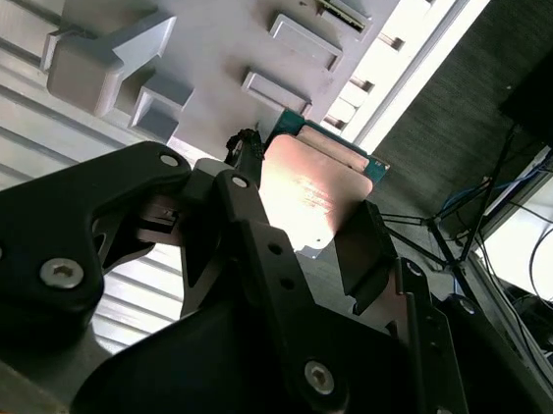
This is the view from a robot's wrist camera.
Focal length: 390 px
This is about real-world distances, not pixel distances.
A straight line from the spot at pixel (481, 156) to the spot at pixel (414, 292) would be 135.9cm long.
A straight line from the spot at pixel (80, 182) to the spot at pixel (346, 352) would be 6.8cm long.
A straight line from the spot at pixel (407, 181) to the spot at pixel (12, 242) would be 137.6cm long.
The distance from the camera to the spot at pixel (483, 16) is 104.7cm.
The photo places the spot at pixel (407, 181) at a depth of 134.5cm.
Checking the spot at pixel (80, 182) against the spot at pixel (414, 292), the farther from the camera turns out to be the spot at pixel (414, 292).
